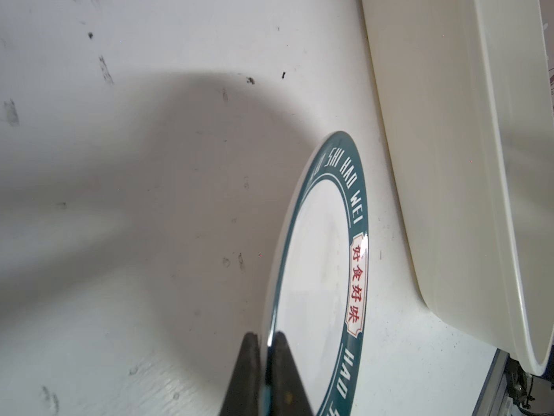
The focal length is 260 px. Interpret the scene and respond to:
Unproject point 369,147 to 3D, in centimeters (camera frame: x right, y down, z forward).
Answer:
(8.6, -5.4, 25.2)

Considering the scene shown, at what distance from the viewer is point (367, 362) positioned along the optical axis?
0.24 meters

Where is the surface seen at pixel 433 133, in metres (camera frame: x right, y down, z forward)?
(0.127, -0.058, 0.221)

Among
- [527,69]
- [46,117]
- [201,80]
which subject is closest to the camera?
[46,117]

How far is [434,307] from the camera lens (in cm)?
28.8

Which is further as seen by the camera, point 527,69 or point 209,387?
point 527,69

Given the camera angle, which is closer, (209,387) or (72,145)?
(72,145)

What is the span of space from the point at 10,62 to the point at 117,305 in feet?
0.33

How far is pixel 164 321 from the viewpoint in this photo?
0.13 m

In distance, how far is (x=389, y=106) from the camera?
0.25 m

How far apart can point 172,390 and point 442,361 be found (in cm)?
34.4

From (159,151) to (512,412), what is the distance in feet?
2.38

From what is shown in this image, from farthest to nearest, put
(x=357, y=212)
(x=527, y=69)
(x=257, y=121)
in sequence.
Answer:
1. (x=527, y=69)
2. (x=357, y=212)
3. (x=257, y=121)

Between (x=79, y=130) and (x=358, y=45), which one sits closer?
(x=79, y=130)

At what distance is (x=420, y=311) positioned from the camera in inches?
12.33

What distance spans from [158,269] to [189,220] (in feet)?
0.09

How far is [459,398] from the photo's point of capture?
15.01 inches

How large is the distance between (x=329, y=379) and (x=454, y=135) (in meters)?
0.19

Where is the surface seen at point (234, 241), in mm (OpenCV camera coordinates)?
(-26, 18, 158)

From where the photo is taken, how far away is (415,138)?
235 mm

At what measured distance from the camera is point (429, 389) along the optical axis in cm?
32.4

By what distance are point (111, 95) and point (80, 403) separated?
125 millimetres

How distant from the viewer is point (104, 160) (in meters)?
0.11
